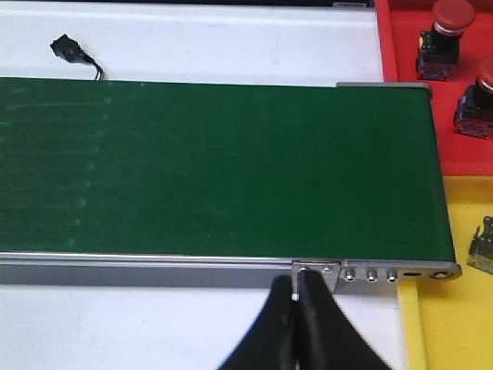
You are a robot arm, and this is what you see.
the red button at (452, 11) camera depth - 15.8 inches
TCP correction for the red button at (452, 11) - 5.4 inches right, then 2.8 inches up
